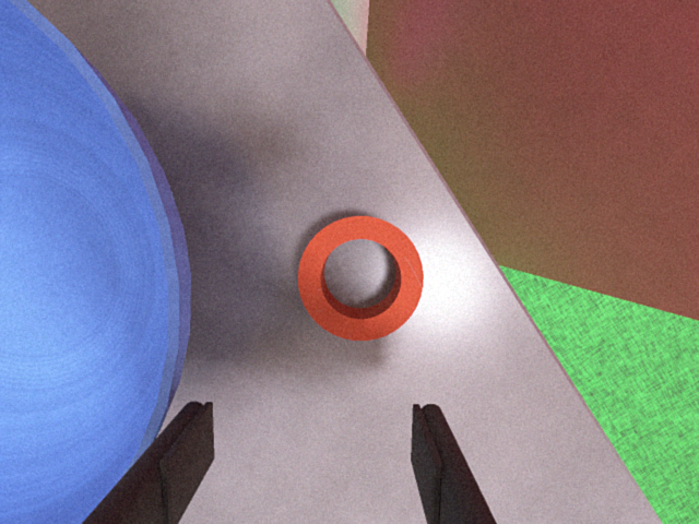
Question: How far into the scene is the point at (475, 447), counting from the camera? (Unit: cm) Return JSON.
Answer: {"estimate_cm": 16.8}

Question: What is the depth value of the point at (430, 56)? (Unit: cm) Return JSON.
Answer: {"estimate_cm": 63.2}

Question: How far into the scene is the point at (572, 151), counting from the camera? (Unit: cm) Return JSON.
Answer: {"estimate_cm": 44.7}

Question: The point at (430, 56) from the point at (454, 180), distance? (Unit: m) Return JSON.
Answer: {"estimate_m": 0.349}

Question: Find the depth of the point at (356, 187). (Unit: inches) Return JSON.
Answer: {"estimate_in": 6.1}

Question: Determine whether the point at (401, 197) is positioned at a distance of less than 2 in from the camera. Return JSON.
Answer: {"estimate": false}

